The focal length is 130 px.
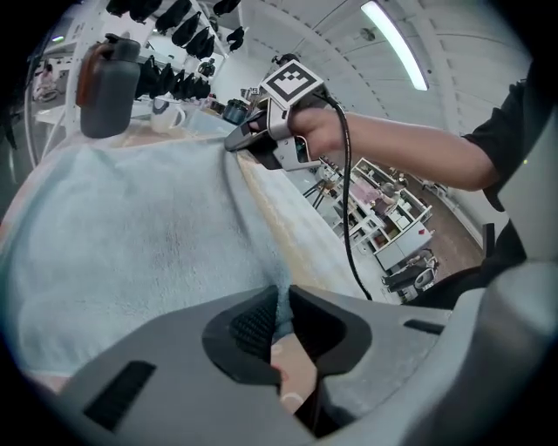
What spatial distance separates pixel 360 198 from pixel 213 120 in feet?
7.96

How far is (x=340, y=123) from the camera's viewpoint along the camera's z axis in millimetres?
148

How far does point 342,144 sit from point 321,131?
0.115 ft

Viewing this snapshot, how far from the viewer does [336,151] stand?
0.573 feet

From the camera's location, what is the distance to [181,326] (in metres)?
0.04

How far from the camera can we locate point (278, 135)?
16.5 centimetres

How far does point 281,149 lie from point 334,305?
19.8cm

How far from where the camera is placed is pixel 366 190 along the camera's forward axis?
2027 mm

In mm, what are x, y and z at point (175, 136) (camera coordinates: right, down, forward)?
(-303, -246, 281)

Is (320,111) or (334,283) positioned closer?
(320,111)

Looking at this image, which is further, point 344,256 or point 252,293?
point 344,256

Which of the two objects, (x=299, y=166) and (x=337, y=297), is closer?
(x=337, y=297)

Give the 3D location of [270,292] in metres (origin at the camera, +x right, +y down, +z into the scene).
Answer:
(-0.008, 0.056, 0.095)

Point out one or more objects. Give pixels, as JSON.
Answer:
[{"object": "terry cloth", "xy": [132, 227]}]

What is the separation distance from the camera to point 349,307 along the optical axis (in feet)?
0.21

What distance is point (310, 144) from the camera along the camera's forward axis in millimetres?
175

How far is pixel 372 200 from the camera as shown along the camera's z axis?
6.310ft

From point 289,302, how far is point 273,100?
235 mm
